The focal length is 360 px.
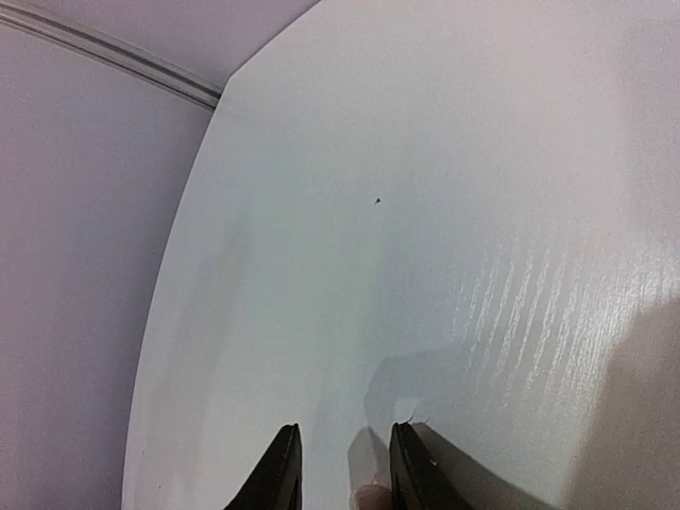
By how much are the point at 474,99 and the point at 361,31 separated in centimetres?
11.5

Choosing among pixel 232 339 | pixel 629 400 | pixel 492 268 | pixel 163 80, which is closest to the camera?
pixel 629 400

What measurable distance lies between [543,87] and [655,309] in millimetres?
72

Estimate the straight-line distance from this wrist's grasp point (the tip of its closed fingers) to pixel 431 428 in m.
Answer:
0.024

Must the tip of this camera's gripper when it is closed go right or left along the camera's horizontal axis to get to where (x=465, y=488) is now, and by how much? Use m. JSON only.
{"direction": "right", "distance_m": 0.031}

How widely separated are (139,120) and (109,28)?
143 mm

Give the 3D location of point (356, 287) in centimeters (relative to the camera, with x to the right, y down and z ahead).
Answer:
(0.5, 1.2, 13.2)

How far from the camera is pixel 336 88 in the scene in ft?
0.616

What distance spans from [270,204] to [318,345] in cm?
9.9

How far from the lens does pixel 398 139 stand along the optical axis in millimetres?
136

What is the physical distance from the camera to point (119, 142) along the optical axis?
16.66 inches

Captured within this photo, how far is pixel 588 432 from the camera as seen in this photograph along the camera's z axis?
6.0cm

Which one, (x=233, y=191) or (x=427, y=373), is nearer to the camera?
(x=427, y=373)

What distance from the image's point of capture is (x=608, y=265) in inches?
2.66

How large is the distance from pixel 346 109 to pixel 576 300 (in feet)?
0.461

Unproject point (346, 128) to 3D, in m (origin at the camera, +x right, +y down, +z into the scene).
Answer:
(0.003, -0.060, 0.167)

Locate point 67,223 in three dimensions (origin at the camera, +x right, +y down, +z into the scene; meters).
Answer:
(-0.365, -0.040, 0.386)

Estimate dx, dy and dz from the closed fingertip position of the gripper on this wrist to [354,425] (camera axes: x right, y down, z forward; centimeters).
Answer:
(0.3, 0.5, 2.0)

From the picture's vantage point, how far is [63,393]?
0.378 meters

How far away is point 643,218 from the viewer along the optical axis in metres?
0.063

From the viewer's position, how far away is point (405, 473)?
74 millimetres

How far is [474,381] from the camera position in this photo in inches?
3.40

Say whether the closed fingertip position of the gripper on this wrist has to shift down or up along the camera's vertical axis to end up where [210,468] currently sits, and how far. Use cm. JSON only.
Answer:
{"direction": "down", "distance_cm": 7.7}

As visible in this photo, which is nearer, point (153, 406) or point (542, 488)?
point (542, 488)

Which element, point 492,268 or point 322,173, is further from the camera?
point 322,173

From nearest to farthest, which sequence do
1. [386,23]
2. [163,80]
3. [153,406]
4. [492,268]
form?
[492,268]
[386,23]
[153,406]
[163,80]

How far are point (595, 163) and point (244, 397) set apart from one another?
17.9 centimetres
